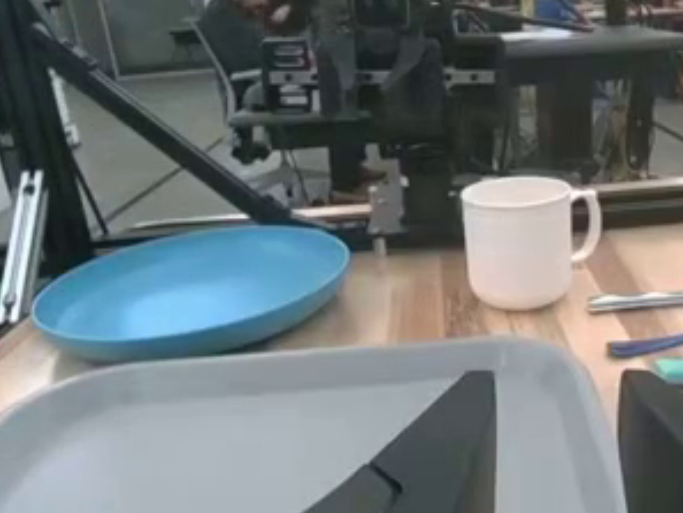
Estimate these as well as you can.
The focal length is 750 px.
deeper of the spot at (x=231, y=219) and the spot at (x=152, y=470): spot at (x=231, y=219)
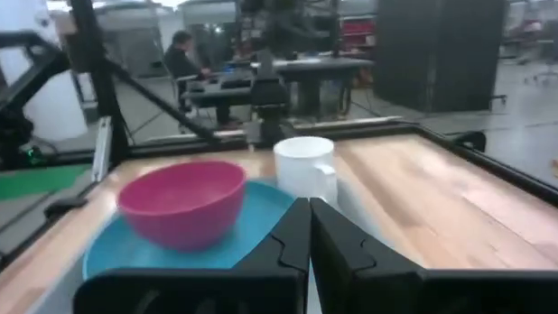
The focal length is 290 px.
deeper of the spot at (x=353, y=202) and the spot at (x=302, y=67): spot at (x=302, y=67)
